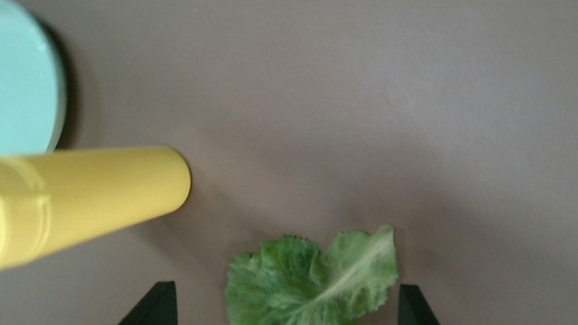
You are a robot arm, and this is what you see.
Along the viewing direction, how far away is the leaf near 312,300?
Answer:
11.8 inches
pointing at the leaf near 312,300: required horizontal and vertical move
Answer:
0.4 inches to the right / 2.8 inches down
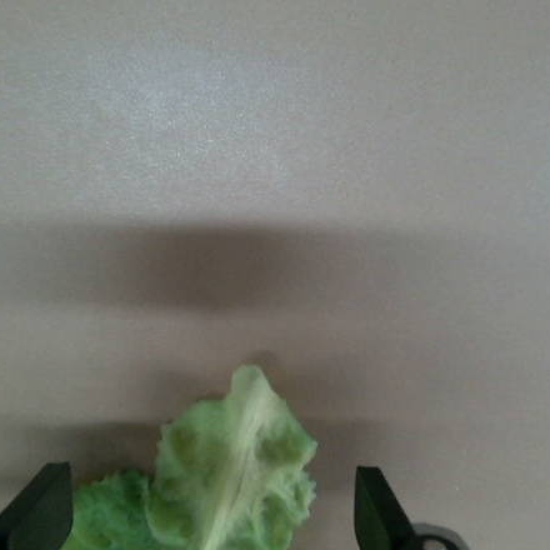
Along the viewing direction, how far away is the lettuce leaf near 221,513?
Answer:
7.1 inches
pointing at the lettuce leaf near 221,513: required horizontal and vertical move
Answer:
0.0 inches to the right / 0.8 inches down
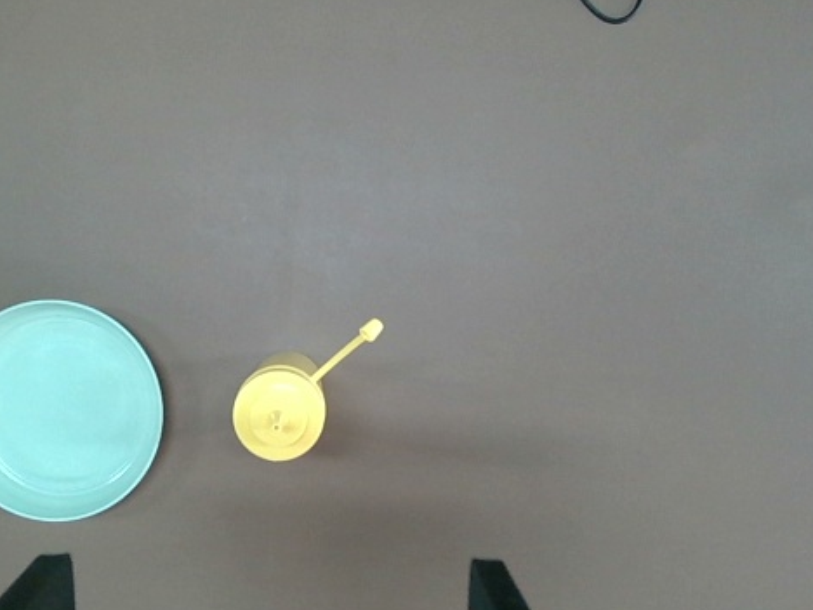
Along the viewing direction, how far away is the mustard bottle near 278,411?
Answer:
17.4 inches
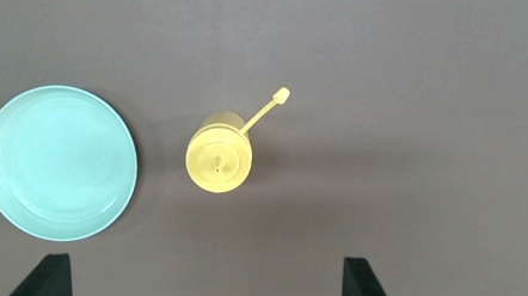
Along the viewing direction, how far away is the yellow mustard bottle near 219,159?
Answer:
16.6 inches
